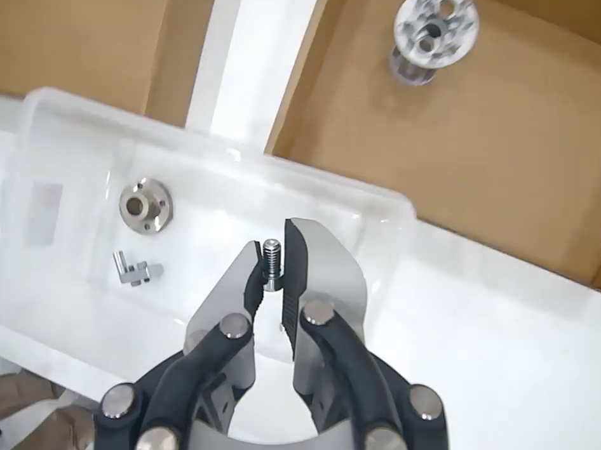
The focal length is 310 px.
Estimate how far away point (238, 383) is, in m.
0.09
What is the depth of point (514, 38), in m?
0.26
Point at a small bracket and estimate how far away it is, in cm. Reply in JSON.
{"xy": [136, 271], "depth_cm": 31.6}
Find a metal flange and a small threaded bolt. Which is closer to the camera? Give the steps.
Metal flange: at (145, 205), depth ≈ 29.3 cm
Small threaded bolt: at (272, 259), depth ≈ 11.7 cm
Compare the depths: 11.7 < 29.3
Answer: small threaded bolt
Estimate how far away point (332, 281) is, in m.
0.09
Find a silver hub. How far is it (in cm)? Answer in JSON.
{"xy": [436, 30], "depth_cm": 21.7}
